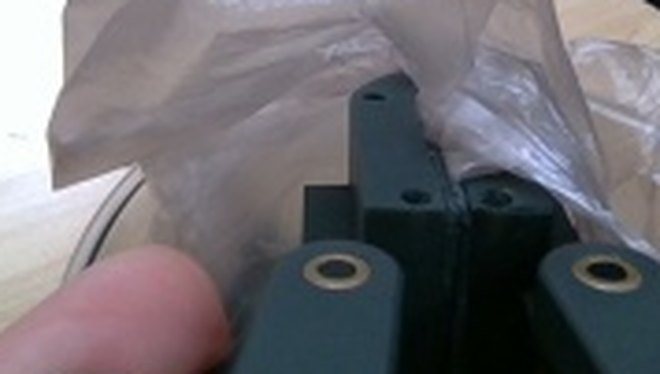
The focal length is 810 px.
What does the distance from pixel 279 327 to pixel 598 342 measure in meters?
0.025

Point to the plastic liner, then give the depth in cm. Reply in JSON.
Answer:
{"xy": [305, 49], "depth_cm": 14.2}

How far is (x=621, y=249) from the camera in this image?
7.9 cm

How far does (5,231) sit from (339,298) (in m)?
0.325

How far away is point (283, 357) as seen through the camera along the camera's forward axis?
0.063 m

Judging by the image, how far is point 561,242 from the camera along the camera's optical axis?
0.085m

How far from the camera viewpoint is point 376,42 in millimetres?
139

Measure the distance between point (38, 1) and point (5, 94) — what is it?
0.305ft

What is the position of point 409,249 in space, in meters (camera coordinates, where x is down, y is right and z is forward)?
(0.006, 0.008, 0.082)

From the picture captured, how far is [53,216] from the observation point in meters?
0.370

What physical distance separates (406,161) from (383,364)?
0.114 ft

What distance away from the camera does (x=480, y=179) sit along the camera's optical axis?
9.0 centimetres

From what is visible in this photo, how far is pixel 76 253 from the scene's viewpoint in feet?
1.161

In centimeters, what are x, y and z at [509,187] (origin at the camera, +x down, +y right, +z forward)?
(0.0, 2.0, 8.8)

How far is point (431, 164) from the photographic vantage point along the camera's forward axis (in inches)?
3.62
